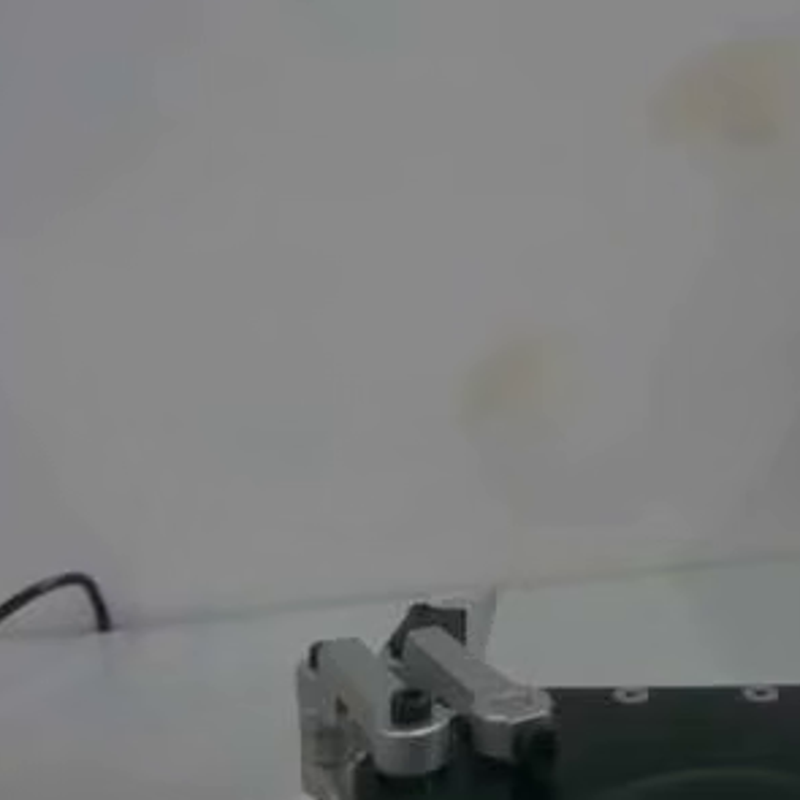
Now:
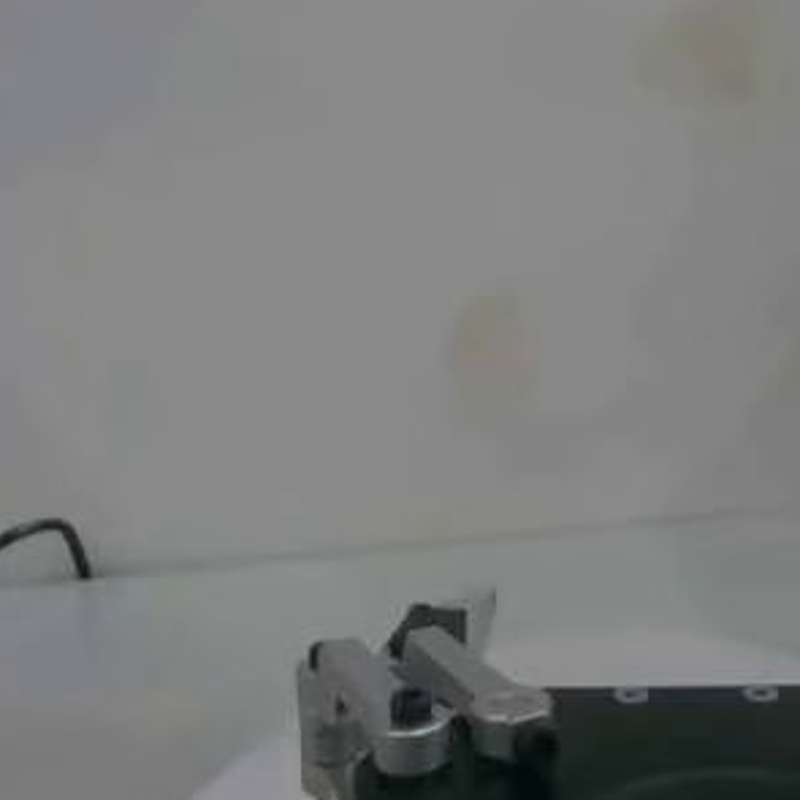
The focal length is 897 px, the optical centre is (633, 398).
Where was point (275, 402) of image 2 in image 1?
[293, 455]
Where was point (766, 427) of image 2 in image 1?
[785, 475]
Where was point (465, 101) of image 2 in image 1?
[482, 156]
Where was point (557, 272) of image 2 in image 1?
[574, 323]
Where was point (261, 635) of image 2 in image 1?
[278, 693]
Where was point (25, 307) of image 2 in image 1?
[49, 364]
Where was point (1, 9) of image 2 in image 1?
[30, 74]
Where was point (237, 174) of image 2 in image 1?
[257, 231]
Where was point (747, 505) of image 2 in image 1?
[766, 554]
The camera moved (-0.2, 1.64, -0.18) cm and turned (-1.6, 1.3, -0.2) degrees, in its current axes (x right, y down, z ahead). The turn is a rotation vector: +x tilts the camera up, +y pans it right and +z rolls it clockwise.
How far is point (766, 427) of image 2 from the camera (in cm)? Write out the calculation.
Same point in image 1: (785, 475)
Lens distortion: small
With the camera's turn undone = (785, 475) rotated by (1.6, -1.3, 0.2) degrees = (764, 450)
Disparity in y = 450 - 427 = 23 px
Pixels from centre = 450 - 398 = 52 px
Depth = (focal length * move down - pixels from centre * move ahead) / disparity = (897 * 1.64 - 52 * (-0.18)) / 23 = (1471.08 - (-9.36)) / 23 = 1480.44 / 23 = 64.4 cm
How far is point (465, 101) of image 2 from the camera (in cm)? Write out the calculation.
Same point in image 1: (482, 156)
Lens distortion: small
With the camera's turn undone = (482, 156) rotated by (1.6, -1.3, 0.2) degrees = (461, 127)
Disparity in y = 127 - 101 = 26 px
Pixels from centre = 127 - 398 = -271 px
Depth = (focal length * move down - pixels from centre * move ahead) / disparity = (897 * 1.64 - (-271) * (-0.18)) / 26 = (1471.08 - 48.78) / 26 = 1422.3 / 26 = 54.7 cm
